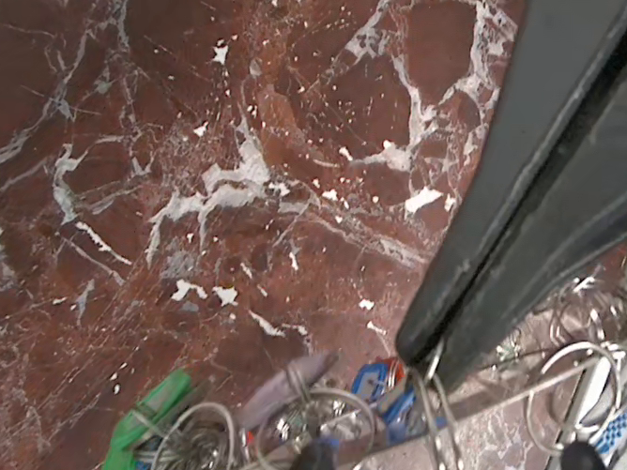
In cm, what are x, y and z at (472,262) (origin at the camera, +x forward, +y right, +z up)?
(10.9, 2.8, -0.4)

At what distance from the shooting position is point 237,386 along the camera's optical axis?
1.264ft

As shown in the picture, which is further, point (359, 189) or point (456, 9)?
point (456, 9)

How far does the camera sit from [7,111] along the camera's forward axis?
39.2 cm

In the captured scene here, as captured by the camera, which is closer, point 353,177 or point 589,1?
point 589,1

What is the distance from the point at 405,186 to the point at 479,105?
0.08 metres

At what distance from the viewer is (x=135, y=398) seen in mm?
377

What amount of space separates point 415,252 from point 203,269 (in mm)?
129

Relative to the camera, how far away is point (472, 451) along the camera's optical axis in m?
0.40

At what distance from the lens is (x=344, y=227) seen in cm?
41.0

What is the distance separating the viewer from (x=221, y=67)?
41.6 centimetres

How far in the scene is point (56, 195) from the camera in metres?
0.39

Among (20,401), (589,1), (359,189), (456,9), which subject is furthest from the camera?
(456,9)

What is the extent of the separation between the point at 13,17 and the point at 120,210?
0.13 m

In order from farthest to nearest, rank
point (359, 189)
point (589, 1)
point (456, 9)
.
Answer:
point (456, 9), point (359, 189), point (589, 1)

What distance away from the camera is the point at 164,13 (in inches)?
16.37

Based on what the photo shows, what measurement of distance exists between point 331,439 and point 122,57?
24.5cm

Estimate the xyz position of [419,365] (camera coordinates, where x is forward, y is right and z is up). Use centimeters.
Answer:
(11.5, 2.0, -2.1)

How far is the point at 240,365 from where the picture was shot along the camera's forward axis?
38.7cm

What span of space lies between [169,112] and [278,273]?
0.371ft

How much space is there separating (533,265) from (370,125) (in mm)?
330

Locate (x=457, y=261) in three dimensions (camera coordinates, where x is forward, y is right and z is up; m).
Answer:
(0.110, 0.026, -0.004)
